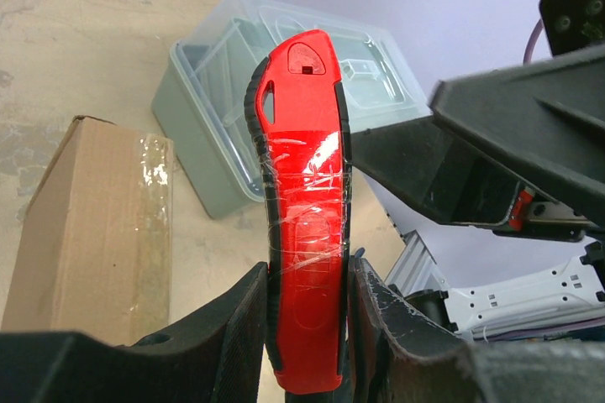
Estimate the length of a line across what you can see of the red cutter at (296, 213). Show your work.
Real span ~ 3.1 cm
Opposite edges: (268, 216), (349, 208)
Apparent span = sqrt((349 - 268)**2 + (216 - 208)**2) = 81 px
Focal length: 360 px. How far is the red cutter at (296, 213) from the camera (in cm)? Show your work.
Depth = focal length * real span / apparent span = 360 * 3.1 / 81 = 13.8 cm
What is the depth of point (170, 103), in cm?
45.0
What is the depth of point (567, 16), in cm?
20.6
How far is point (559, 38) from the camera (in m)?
0.213
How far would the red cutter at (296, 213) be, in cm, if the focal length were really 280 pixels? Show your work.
Depth = focal length * real span / apparent span = 280 * 3.1 / 81 = 10.7 cm
